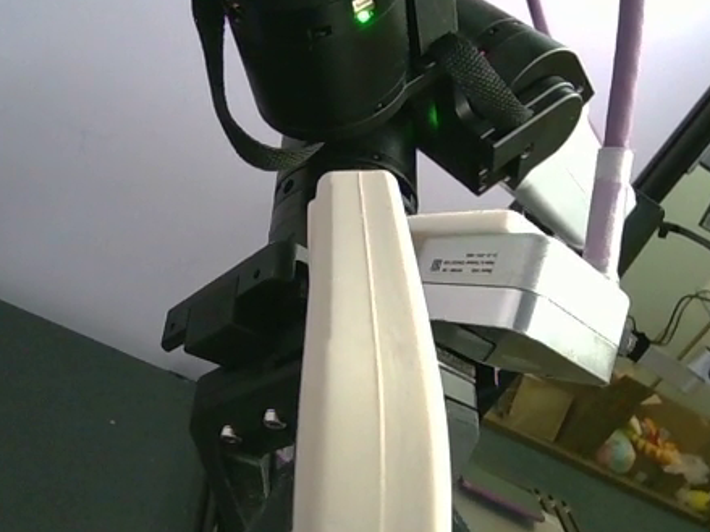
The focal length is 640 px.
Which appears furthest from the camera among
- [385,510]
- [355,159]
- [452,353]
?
[355,159]

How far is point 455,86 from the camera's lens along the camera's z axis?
0.239 meters

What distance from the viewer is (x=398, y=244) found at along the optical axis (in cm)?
8.3

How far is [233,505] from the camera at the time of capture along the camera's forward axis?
0.183 metres

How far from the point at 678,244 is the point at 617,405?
0.891 metres

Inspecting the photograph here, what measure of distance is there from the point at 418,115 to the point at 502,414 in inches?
119.26

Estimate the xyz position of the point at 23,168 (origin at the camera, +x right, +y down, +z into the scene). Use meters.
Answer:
(-0.367, -0.107, 0.702)

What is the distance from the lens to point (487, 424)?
10.124ft

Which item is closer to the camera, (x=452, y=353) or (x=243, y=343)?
(x=243, y=343)

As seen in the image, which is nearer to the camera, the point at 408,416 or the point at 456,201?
the point at 408,416

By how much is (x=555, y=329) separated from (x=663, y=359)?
769mm

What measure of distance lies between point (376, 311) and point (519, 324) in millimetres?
79

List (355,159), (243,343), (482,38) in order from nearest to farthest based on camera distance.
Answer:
(243,343)
(355,159)
(482,38)

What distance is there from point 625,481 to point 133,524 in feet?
11.062

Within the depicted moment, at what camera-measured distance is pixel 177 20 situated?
0.654 metres

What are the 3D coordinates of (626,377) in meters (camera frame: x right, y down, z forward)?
(1.329, 0.547, 3.080)

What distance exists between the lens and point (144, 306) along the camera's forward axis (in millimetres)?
784

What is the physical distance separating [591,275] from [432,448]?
0.105 m

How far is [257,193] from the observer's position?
2.412ft

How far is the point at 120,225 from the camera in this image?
2.420 ft

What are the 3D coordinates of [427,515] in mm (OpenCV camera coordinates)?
(7, 24, 61)

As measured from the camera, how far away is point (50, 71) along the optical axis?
665 mm

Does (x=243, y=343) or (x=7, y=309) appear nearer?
(x=243, y=343)
